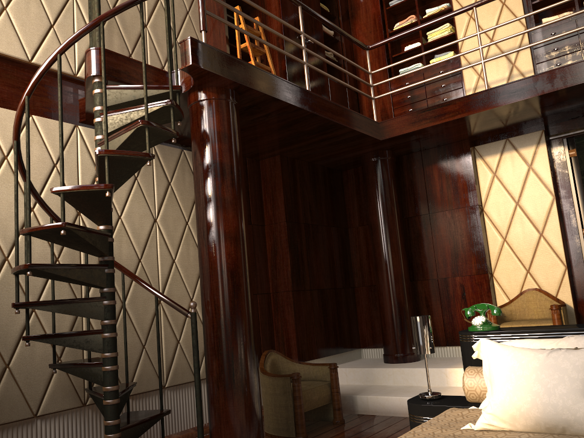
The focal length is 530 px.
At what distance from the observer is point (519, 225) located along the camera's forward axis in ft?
15.1

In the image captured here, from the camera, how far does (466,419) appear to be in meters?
2.06

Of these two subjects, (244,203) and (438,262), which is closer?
(244,203)

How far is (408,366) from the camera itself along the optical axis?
4475 mm

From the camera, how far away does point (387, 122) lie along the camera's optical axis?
15.2 feet

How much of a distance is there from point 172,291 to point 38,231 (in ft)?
4.94

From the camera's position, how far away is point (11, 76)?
3.27m

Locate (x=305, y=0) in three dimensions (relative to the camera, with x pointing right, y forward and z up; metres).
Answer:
(0.13, 5.23, 2.13)

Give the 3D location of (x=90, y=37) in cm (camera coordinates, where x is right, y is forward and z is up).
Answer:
(-138, 365, 124)

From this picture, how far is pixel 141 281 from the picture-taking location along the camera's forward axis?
3233mm

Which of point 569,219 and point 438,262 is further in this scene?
point 438,262

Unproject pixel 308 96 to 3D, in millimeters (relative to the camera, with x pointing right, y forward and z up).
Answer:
(116, 3813, 876)

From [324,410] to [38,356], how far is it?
202 centimetres

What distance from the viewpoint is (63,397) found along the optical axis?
122 inches

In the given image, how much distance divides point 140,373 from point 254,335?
96cm

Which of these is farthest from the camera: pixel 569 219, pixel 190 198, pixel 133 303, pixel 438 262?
pixel 438 262

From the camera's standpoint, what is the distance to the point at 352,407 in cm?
411

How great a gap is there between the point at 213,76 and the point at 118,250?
134cm

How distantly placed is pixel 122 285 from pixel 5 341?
2.26 ft

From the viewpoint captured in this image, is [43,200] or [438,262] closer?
[43,200]

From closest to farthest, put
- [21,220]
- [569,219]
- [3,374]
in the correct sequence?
[3,374] → [21,220] → [569,219]

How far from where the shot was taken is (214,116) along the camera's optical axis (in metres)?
3.20

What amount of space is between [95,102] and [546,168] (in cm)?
360
